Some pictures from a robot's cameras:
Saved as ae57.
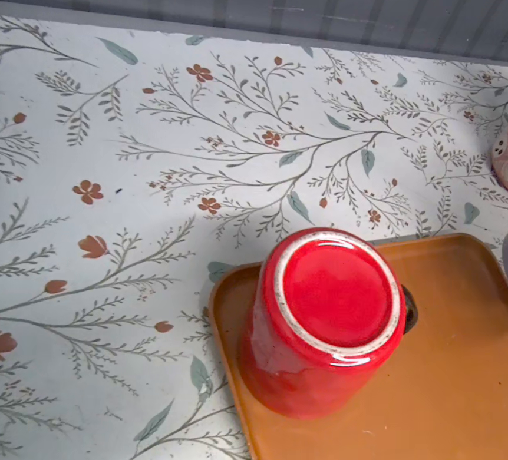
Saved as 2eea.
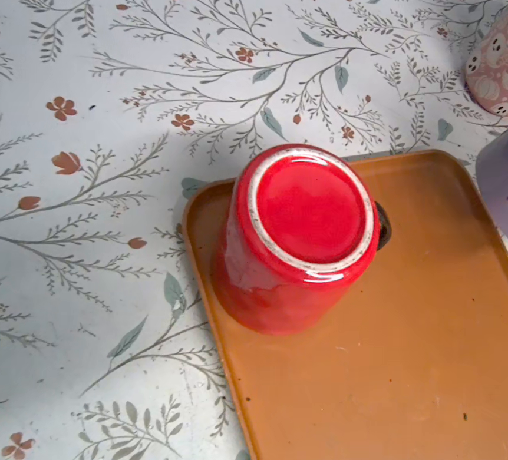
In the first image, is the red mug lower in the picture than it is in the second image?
Yes.
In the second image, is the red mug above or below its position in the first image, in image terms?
Above.
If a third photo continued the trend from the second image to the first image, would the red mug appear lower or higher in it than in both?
Lower.
